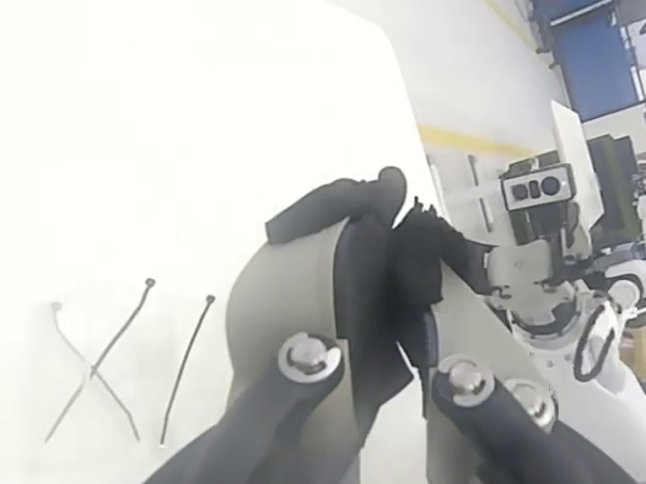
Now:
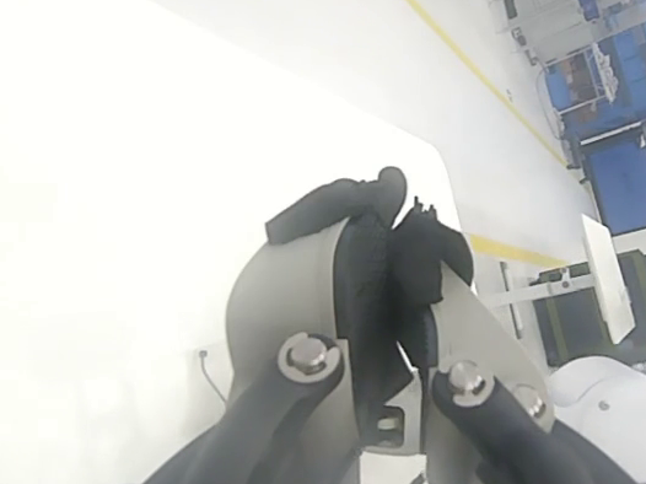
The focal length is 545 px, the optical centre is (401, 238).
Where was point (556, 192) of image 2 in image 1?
[525, 79]
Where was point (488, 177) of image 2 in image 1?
[452, 66]
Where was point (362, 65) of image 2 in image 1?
out of view
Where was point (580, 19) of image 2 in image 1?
out of view
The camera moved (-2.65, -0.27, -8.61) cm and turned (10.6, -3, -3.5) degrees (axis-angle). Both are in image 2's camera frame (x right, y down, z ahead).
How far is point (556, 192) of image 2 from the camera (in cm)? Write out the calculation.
Match in image 1: (525, 79)
Lens distortion: small
With the camera's turn undone = (525, 79) rotated by (-10.6, 3, 3.5) degrees = (557, 191)
Shift in x = 557 - 556 = 1 px, too small to triangulate
Depth ≈ 519.6 cm
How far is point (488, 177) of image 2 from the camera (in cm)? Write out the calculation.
Match in image 1: (452, 66)
Lens distortion: small
With the camera's turn undone = (452, 66) rotated by (-10.6, 3, 3.5) degrees = (486, 175)
Shift in x = 486 - 488 = -2 px, too small to triangulate
Depth ≈ 361.3 cm
